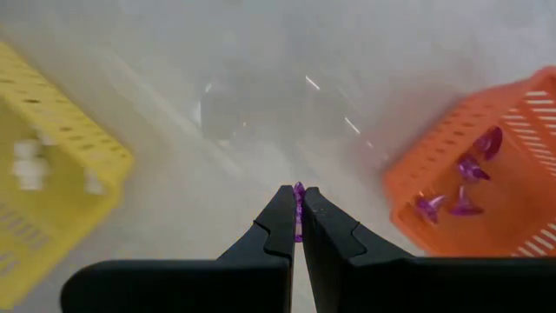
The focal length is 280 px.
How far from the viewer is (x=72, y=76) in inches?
7.25

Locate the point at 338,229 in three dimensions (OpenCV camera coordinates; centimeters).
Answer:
(1.6, 1.9, 7.2)

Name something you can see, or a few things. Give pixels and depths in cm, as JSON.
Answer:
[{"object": "tiny purple trinket", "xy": [298, 193], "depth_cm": 10.1}]

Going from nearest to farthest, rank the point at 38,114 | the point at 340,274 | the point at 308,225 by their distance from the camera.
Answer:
the point at 340,274, the point at 308,225, the point at 38,114

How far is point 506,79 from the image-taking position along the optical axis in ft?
0.637

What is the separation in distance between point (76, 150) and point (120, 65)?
2.71 inches

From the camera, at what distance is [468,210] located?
0.711 ft

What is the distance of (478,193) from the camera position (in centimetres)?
21.4

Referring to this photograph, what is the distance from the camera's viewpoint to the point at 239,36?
0.181 meters

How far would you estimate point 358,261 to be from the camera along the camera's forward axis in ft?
0.190

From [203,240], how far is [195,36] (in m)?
0.147

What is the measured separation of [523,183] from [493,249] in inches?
2.29

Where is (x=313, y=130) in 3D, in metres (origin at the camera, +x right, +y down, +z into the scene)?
(0.026, -0.017, 0.199)

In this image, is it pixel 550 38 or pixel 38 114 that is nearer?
pixel 38 114

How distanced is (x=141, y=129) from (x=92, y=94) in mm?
38

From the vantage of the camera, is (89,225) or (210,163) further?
(210,163)

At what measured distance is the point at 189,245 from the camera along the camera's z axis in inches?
8.63

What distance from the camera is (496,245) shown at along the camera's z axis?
227mm
